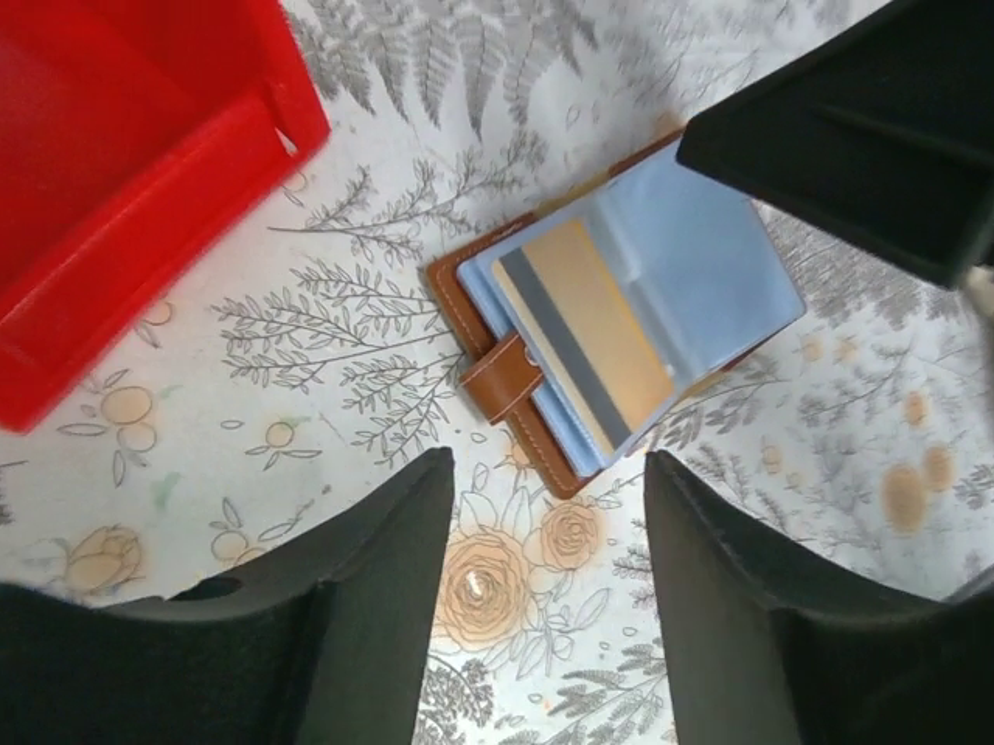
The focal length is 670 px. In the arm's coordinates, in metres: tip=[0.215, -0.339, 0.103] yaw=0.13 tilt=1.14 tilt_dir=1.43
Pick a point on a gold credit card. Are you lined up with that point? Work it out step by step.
Gold credit card: pixel (563, 294)
Spot straight below the gripper: (409, 480)
Error right in the picture ≈ 0.053 m
Error up in the picture ≈ 0.072 m
Picture right, in the arm's axes = (cos(yaw), sin(yaw)) = (cos(0.13), sin(0.13)) = (0.992, 0.130)
Picture up, in the arm's axes = (-sin(yaw), cos(yaw)) = (-0.130, 0.992)
Move = error right × picture right + error up × picture up = 0.053 × (0.992, 0.130) + 0.072 × (-0.130, 0.992) = (0.043, 0.078) m
Target = tip + move = (0.215, -0.339) + (0.043, 0.078) = (0.258, -0.261) m
Distance to move = √(0.043² + 0.078²) = 0.089 m
Lined up (within 0.02 m)? 0.089 ≥ 0.02, so no
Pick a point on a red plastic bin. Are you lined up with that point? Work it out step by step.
Red plastic bin: pixel (109, 117)
Spot straight below the gripper: (409, 480)
Error right in the picture ≈ -0.100 m
Error up in the picture ≈ 0.107 m
Picture right, in the arm's axes = (cos(yaw), sin(yaw)) = (cos(0.13), sin(0.13)) = (0.992, 0.130)
Picture up, in the arm's axes = (-sin(yaw), cos(yaw)) = (-0.130, 0.992)
Move = error right × picture right + error up × picture up = -0.100 × (0.992, 0.130) + 0.107 × (-0.130, 0.992) = (-0.113, 0.093) m
Target = tip + move = (0.215, -0.339) + (-0.113, 0.093) = (0.102, -0.246) m
Distance to move = √((-0.113)² + 0.093²) = 0.146 m
Lined up (within 0.02 m)? 0.146 ≥ 0.02, so no
